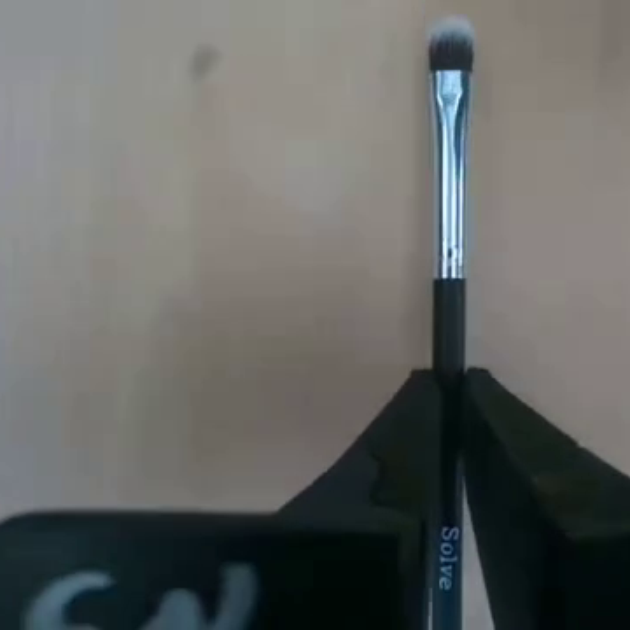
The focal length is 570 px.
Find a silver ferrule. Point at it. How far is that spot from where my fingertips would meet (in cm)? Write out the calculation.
Where the fingertips would meet: pixel (447, 415), depth ≈ 10.9 cm
Silver ferrule: pixel (450, 79), depth ≈ 11.5 cm
Forward = object depth - fingertip depth = 11.5 - 10.9 = 0.6 cm
Right of the fingertips ≈ 0.1 cm
Down from the fingertips ≈ -6.7 cm
Distance = √(forward² + right² + down²) = √(0.6² + 0.1² + (-6.7)²) = 6.7 cm
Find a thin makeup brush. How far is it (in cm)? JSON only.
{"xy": [454, 34], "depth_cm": 11.8}
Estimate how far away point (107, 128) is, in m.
0.11
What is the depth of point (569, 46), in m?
0.13
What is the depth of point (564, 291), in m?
0.13
